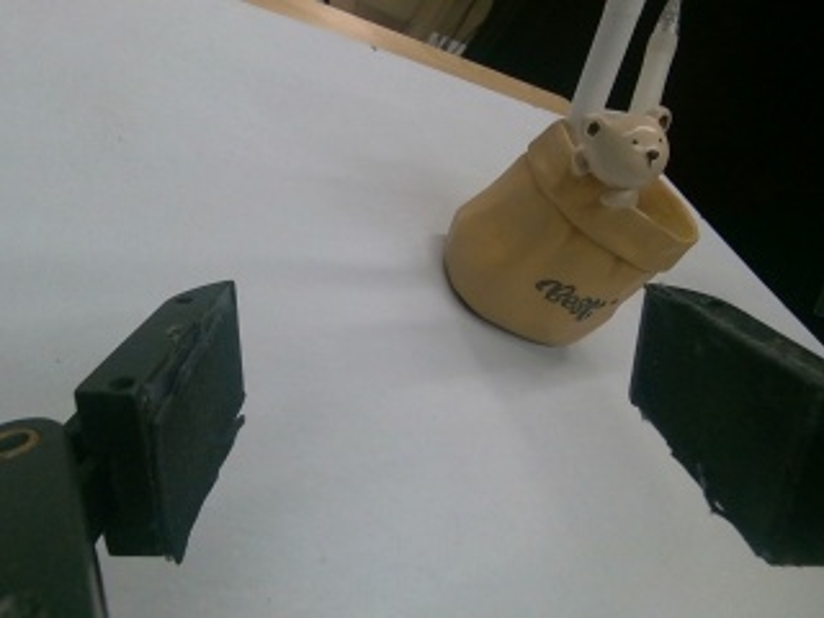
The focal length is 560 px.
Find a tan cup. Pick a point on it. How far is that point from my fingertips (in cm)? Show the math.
Where the fingertips would meet: pixel (431, 341), depth ~ 11.2 cm
Tan cup: pixel (552, 253), depth ~ 21.9 cm
Forward = object depth - fingertip depth = 21.9 - 11.2 = 10.7 cm
Right of the fingertips ~ 5.8 cm
Down from the fingertips ~ -2.8 cm
Total distance = sqrt(forward**2 + right**2 + down**2) = sqrt(10.7**2 + 5.8**2 + (-2.8)**2) = 12.5 cm
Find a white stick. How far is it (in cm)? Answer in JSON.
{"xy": [606, 37], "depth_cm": 21.4}
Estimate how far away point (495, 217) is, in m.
0.23
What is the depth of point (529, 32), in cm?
145.6
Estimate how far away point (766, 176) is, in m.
1.07
